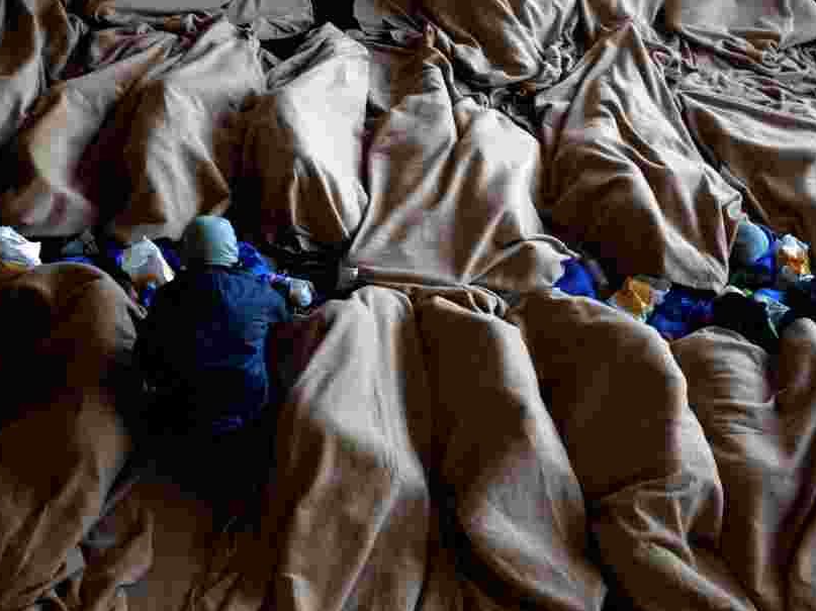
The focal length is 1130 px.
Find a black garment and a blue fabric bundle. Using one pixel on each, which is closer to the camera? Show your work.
Black garment: pixel (210, 347), depth ≈ 366.9 cm
Blue fabric bundle: pixel (682, 312), depth ≈ 458.8 cm
Comparison: 366.9 < 458.8
Closer to the camera: black garment
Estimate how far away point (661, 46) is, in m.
6.061
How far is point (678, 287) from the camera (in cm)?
464.0
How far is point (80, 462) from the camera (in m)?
3.596
